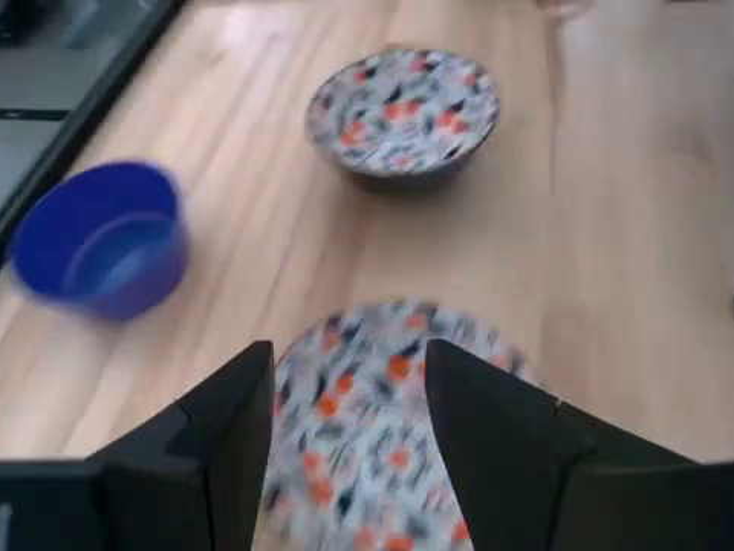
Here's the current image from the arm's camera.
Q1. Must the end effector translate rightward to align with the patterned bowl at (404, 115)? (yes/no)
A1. yes

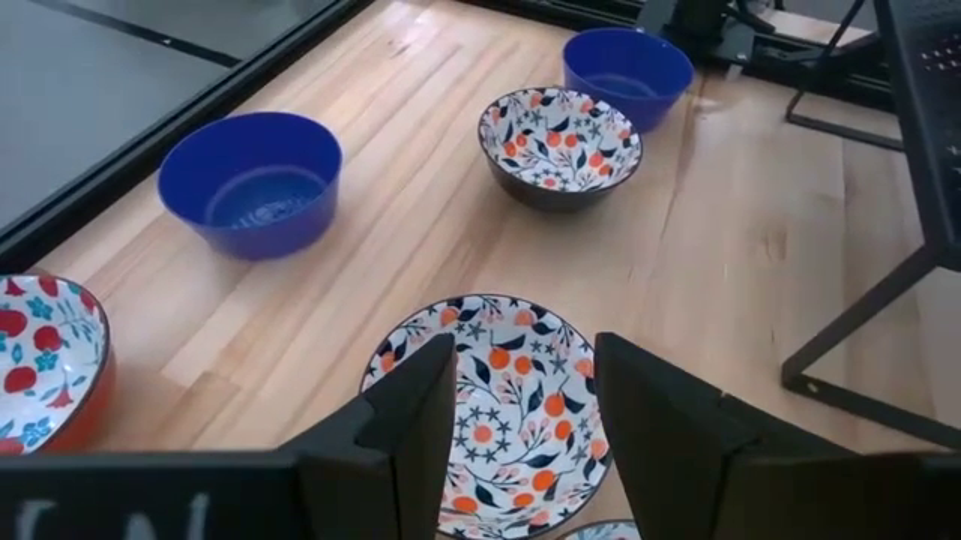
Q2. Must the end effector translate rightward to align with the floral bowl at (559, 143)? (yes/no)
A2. yes

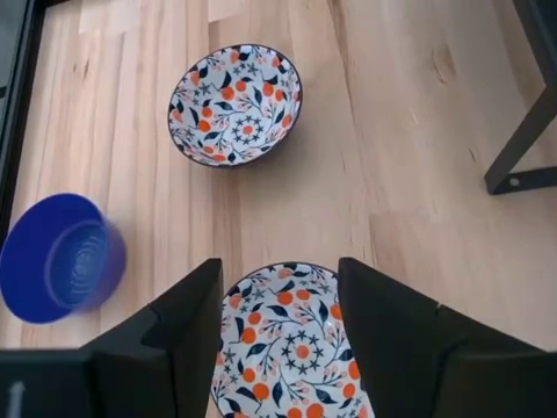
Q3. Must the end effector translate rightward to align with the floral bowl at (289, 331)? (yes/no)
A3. yes

